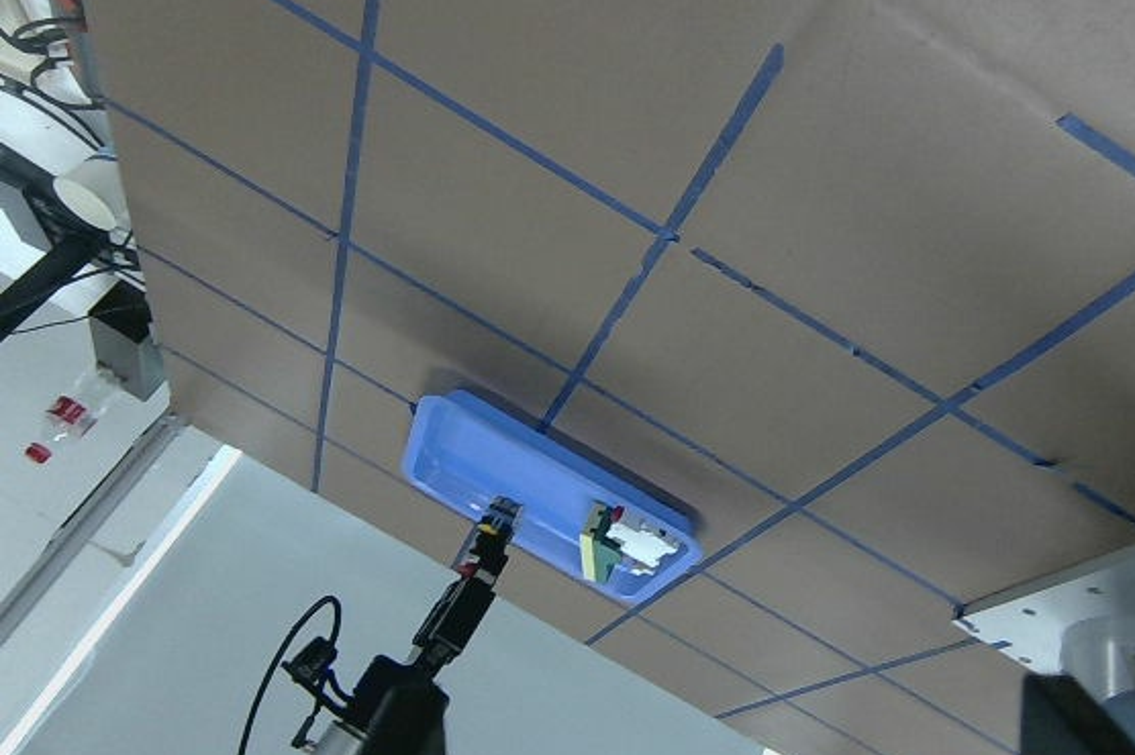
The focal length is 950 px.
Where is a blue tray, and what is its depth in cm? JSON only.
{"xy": [470, 456], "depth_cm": 108.7}
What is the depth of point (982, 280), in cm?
58.2
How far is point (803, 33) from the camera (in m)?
0.501
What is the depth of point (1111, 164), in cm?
48.7
